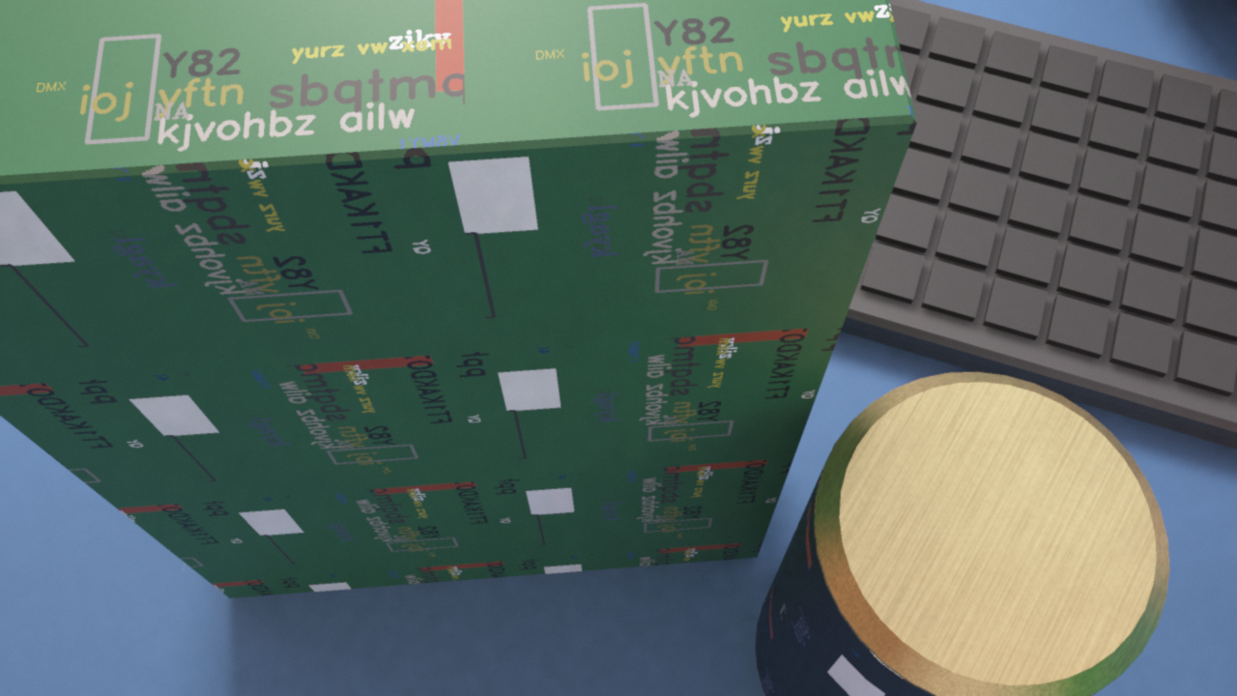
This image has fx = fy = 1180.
Comparing how far the spot at x=1086, y=395 and the can at x=967, y=552 are from the camera, the nearer is the can at x=967, y=552.
Between the spot at x=1200, y=690 and the can at x=967, y=552, the distance is 15.5 centimetres.
Of the spot at x=9, y=1 and the spot at x=886, y=652, the one nearer the lens is the spot at x=9, y=1.
Measured from the camera, the spot at x=1200, y=690 is 32.3 centimetres away.
Looking through the camera, the spot at x=986, y=304 is about 36.0 centimetres away.
The camera depth at the spot at x=1222, y=297 is 35.7 centimetres.
The estimated depth of the spot at x=977, y=358 from the camera is 35.6 centimetres.
